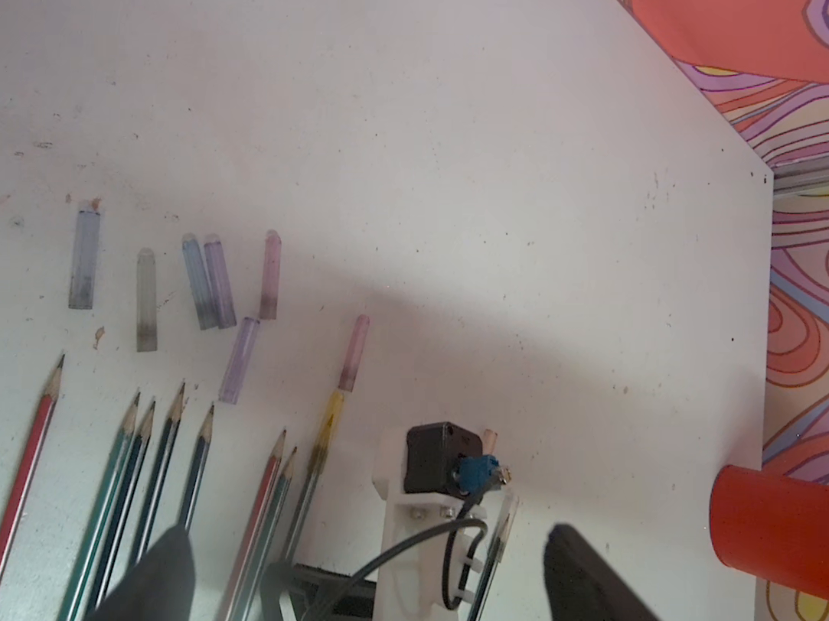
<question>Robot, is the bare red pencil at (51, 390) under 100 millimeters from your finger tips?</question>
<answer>no</answer>
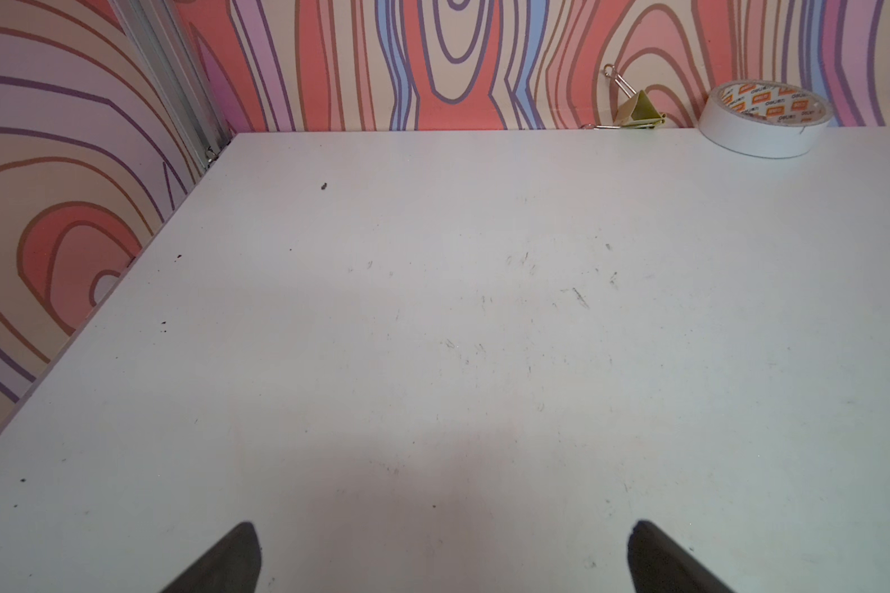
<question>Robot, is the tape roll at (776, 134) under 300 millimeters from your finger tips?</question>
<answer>no</answer>
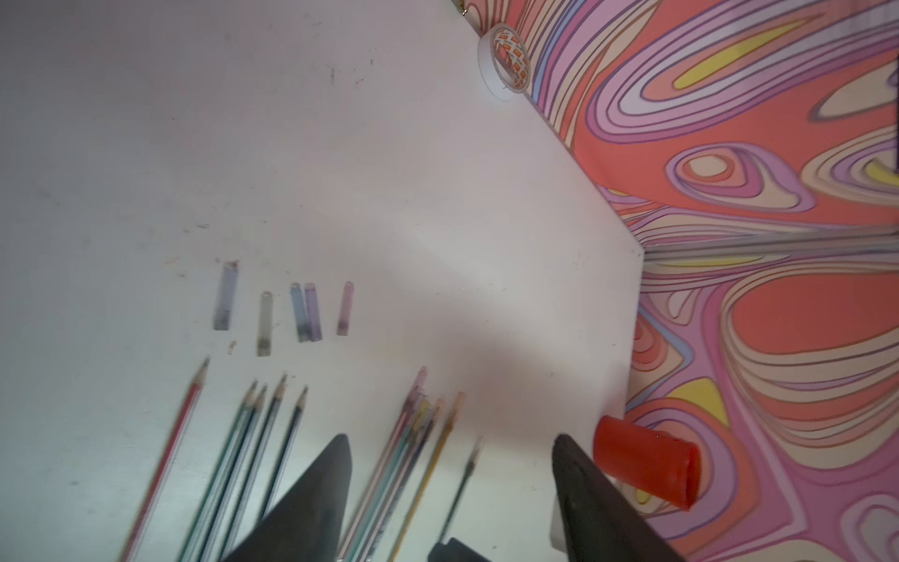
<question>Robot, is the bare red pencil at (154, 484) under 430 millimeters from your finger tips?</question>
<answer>yes</answer>
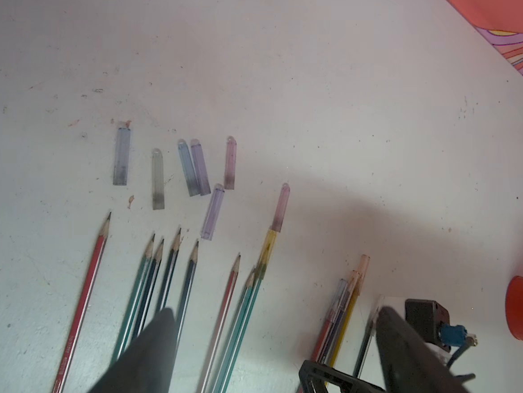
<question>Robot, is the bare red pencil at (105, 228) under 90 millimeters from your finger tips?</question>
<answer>no</answer>
